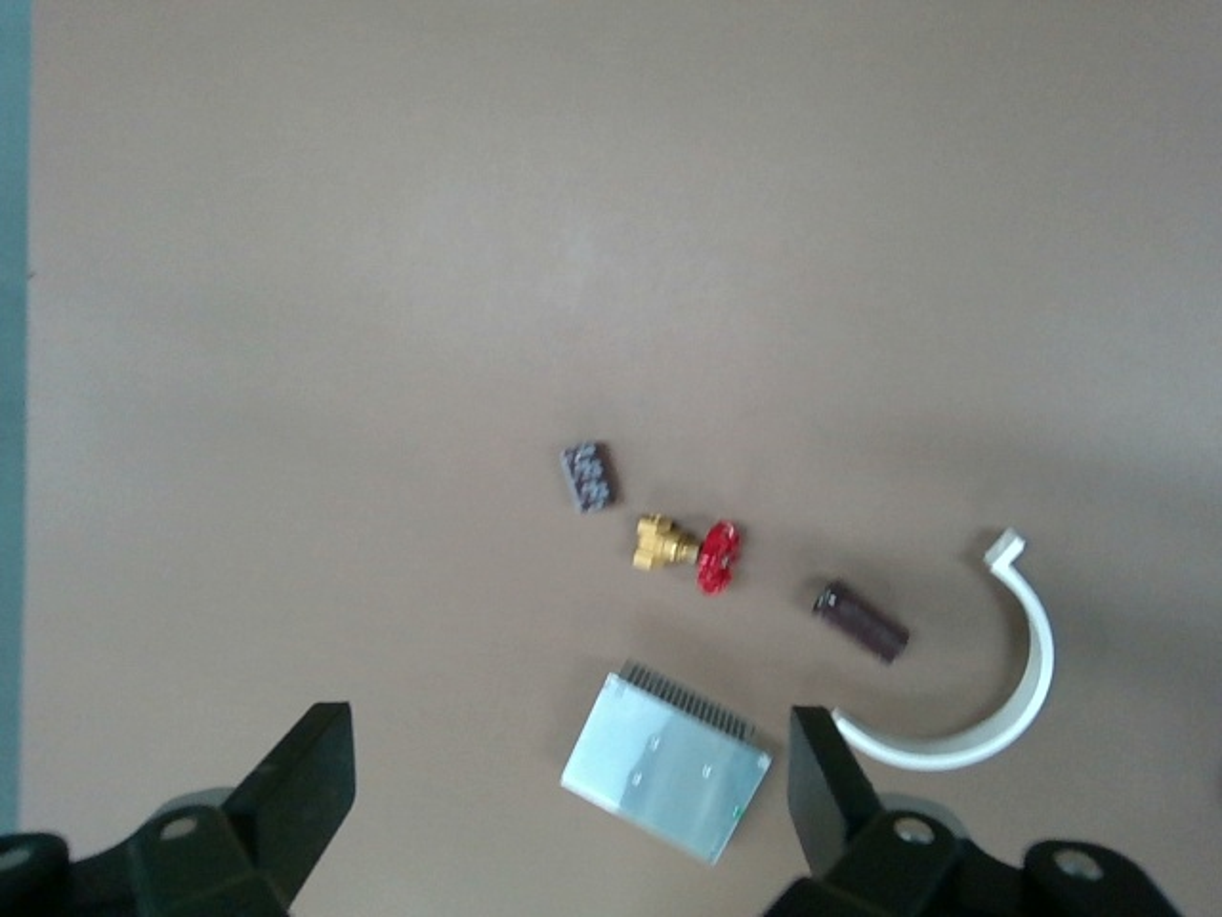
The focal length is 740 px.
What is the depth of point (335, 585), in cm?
62.6
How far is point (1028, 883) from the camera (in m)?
0.096
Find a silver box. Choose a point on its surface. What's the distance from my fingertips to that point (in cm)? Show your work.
Where the fingertips would meet: pixel (570, 746), depth ≈ 16.4 cm
Silver box: pixel (663, 755), depth ≈ 53.8 cm
Forward = object depth - fingertip depth = 53.8 - 16.4 = 37.4 cm
Right of the fingertips ≈ 4.4 cm
Down from the fingertips ≈ 14.8 cm
Total distance = sqrt(forward^2 + right^2 + down^2) = sqrt(37.4^2 + 4.4^2 + 14.8^2) = 40.5 cm
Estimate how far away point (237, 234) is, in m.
0.601
